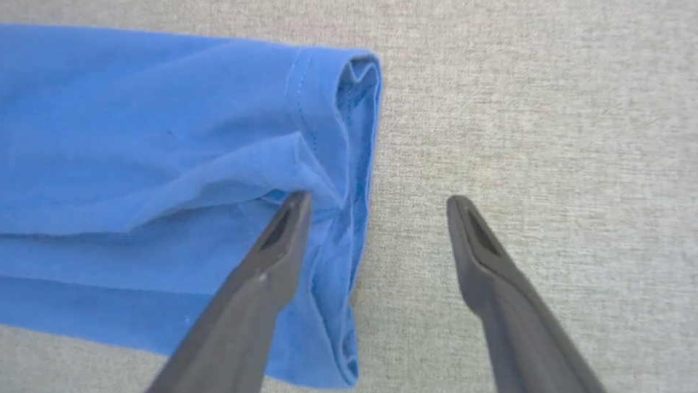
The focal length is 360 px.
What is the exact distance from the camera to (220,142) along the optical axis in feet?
0.41

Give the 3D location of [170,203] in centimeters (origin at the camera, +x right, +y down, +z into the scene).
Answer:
(-5.9, 0.2, 12.1)

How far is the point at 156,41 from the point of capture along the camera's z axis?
13.7 centimetres

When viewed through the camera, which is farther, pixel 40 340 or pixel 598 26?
pixel 40 340

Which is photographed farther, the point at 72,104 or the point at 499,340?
the point at 72,104

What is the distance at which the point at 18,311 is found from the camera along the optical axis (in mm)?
154

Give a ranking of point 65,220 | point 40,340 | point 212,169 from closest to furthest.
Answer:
point 212,169
point 65,220
point 40,340

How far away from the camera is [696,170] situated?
0.407 feet

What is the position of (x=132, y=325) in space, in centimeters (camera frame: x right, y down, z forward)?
(-8.4, 5.0, 14.5)

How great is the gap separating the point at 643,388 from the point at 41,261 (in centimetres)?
23.2

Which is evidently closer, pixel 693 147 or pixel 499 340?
pixel 499 340

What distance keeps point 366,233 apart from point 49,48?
0.481 feet

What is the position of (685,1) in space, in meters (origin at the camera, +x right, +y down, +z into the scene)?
(0.132, -0.076, 0.126)

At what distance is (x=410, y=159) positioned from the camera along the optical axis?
0.14 meters

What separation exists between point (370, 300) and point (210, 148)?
8.1 centimetres

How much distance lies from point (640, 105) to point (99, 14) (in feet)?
0.76

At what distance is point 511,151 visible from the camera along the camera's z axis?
13.2 cm

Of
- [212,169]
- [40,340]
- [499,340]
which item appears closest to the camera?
[499,340]

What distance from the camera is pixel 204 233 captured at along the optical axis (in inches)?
5.32

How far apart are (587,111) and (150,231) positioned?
0.17m

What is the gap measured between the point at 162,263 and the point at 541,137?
14.9 centimetres

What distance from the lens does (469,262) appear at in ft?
0.28

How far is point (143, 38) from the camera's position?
13.8 cm
